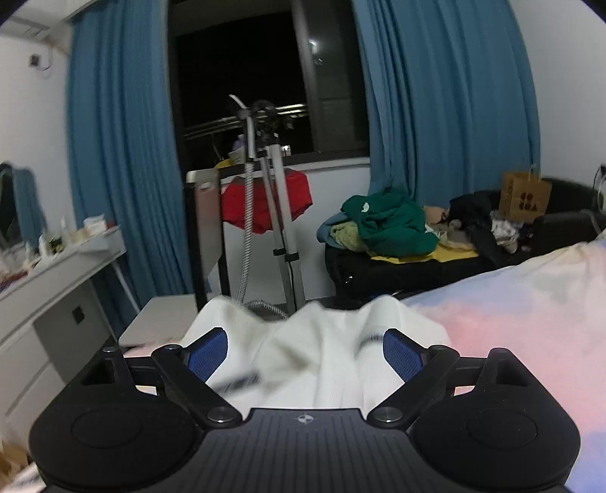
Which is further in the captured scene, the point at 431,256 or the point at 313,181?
the point at 313,181

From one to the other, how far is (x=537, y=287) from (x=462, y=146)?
1.318 metres

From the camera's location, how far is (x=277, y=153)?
38.23 inches

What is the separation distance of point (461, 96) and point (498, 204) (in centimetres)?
72.6

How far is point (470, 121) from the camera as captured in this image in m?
1.350

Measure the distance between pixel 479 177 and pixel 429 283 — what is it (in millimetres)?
948

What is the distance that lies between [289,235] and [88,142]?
1.556m

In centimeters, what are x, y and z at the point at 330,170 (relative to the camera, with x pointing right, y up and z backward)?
(13.6, 53.0, -158.2)

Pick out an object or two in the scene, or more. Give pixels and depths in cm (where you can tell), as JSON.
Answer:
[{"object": "white desk", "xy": [57, 281]}, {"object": "black sofa", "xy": [398, 269], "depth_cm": 111.1}, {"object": "garment steamer stand", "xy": [273, 212]}, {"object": "brown paper bag", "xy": [525, 197], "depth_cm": 129.9}]

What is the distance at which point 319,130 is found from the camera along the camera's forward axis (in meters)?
1.596

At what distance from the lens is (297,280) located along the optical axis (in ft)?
3.637

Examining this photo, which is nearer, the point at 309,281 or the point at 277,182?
the point at 277,182

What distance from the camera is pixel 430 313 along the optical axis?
470 mm

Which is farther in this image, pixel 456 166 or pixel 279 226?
pixel 456 166

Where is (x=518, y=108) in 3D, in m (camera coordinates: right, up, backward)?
(1.487, 1.076, -1.329)

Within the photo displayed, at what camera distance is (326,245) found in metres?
1.459

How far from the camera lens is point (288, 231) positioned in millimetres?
1054

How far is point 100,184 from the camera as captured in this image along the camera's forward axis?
141.4 centimetres
